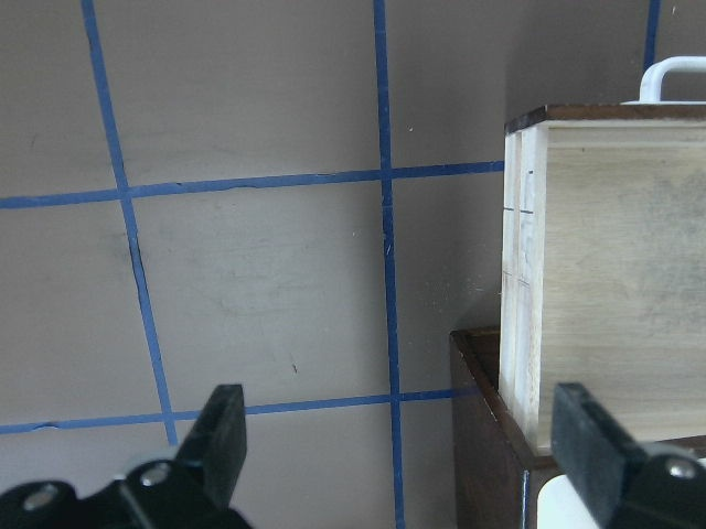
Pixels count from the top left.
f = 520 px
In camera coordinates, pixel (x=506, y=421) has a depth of 0.37 metres.
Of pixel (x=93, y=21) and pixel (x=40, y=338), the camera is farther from pixel (x=40, y=338).
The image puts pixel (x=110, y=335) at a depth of 0.50 metres.
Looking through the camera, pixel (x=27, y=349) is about 0.50 metres away.
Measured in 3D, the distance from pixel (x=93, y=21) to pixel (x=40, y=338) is 0.30 metres.
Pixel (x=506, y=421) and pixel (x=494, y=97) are 0.27 metres apart.
